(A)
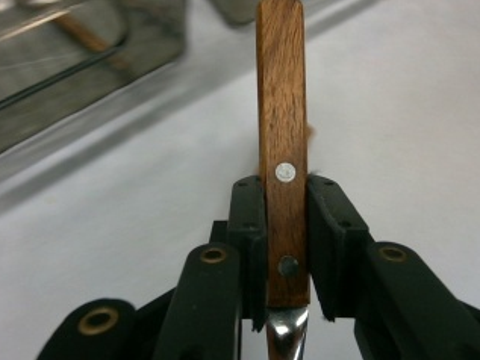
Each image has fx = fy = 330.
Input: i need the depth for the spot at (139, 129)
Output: 16.4 cm
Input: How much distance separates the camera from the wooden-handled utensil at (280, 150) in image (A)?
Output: 8.4 cm
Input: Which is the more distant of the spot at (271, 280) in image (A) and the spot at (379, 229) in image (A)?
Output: the spot at (379, 229) in image (A)
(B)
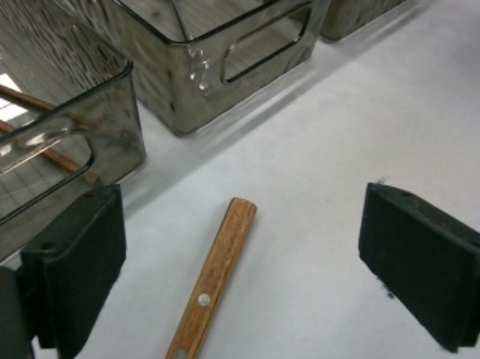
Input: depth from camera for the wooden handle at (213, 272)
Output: 17.1 cm
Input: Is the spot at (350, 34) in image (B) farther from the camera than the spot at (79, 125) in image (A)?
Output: yes
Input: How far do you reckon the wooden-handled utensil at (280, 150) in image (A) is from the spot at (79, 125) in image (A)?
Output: 11.8 cm
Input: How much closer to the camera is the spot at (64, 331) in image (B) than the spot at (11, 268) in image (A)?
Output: 7.9 cm
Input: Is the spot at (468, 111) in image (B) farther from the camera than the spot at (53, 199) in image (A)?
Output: yes
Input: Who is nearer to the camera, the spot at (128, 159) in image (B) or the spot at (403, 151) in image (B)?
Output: the spot at (128, 159) in image (B)
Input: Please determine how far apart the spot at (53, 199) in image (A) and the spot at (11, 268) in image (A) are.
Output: 3.3 cm
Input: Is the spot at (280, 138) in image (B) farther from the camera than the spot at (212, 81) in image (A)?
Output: yes
